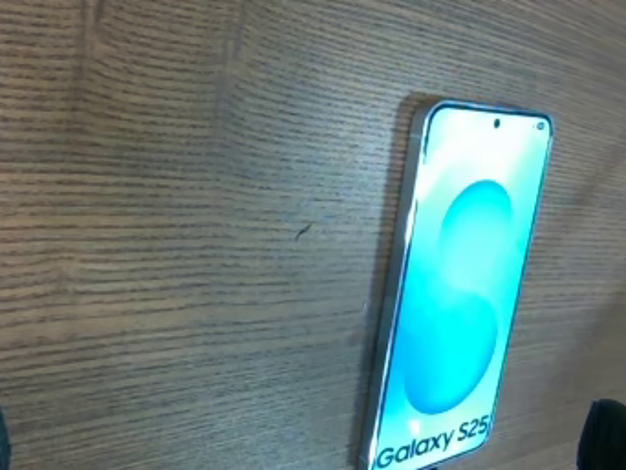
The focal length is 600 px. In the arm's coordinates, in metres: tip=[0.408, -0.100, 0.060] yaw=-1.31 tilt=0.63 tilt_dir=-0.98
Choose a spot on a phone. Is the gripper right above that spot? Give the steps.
Phone: pixel (478, 145)
Going straight down, the gripper lands at: (136, 283)
Offset right in the image ≈ 0.121 m
Offset up in the image ≈ 0.029 m
Image right, in the arm's axes = (cos(yaw), sin(yaw)) = (cos(-1.31), sin(-1.31)) = (0.258, -0.966)
Image up, in the arm's axes = (-sin(yaw), cos(yaw)) = (0.966, 0.258)
Move = offset right * image right + offset up * image up = 0.121 * (0.258, -0.966) + 0.029 * (0.966, 0.258) = (0.059, -0.109) m
New position = tip + move = (0.408, -0.100) + (0.059, -0.109) = (0.467, -0.209) m
Length of the move = sqrt(0.059^2 + (-0.109)^2) = 0.124 m
Lined up (within 0.02 m)? 0.124 >= 0.02, so no
